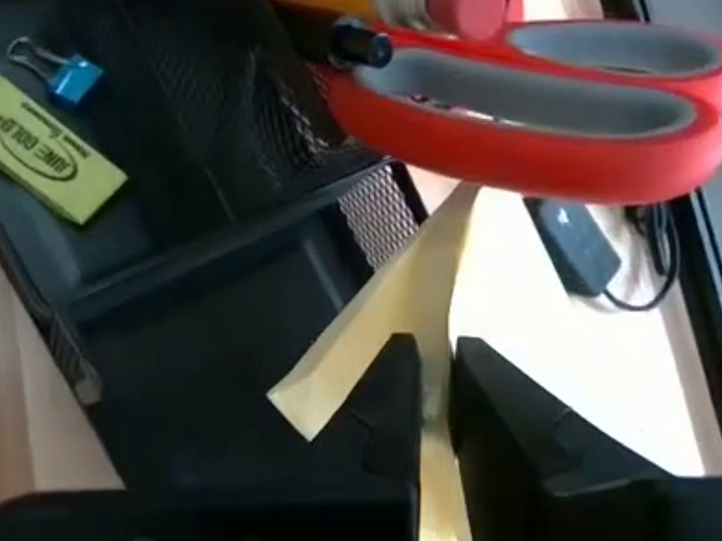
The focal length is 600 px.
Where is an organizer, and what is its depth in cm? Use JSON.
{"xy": [184, 293], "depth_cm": 18.8}
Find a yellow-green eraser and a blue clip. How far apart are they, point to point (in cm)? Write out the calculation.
Yellow-green eraser: pixel (2, 123), depth ≈ 16.7 cm
Blue clip: pixel (69, 75), depth ≈ 18.1 cm
Gap in the image plane ≈ 2.1 cm
Depth gap = 18.1 - 16.7 = 1.4 cm
Total distance = sqrt(gap in the image plane^2 + depth gap^2) = sqrt(2.1^2 + 1.4^2) = 2.5 cm
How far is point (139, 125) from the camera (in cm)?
18.9
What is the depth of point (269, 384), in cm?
19.7
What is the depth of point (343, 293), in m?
0.219
